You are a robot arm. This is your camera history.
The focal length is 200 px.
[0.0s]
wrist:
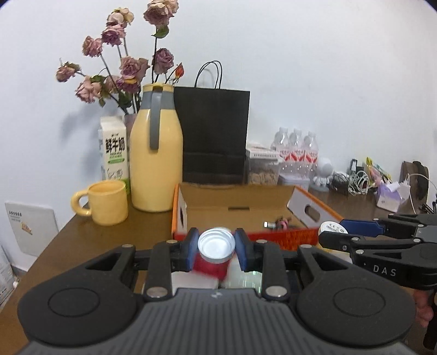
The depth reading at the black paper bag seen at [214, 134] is 59.6 cm.
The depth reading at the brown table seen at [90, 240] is 33.9 cm.
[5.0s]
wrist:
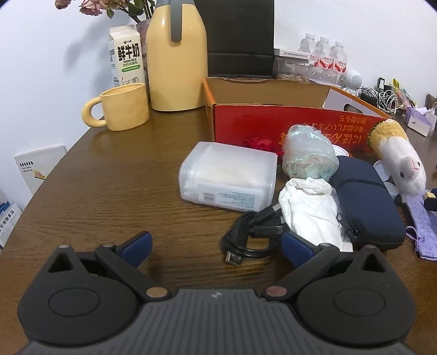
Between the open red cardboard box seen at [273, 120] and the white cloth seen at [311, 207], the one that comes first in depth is the white cloth.
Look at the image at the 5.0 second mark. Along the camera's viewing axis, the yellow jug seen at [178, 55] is 34.5 cm out.
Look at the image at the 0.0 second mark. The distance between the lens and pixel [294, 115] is 71.1 cm.
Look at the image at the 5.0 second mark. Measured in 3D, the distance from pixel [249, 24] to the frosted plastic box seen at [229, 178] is 49.3 cm.
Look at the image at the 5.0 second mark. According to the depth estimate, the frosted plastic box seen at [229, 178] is 17.1 cm from the camera.
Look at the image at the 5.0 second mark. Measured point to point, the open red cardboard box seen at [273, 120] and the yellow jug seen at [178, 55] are 25.5 cm apart.
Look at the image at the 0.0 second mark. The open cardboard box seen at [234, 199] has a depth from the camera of 52.6 cm.
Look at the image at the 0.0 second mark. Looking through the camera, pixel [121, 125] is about 52.0 cm away.
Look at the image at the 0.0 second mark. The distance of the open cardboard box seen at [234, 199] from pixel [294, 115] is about 43.2 cm.
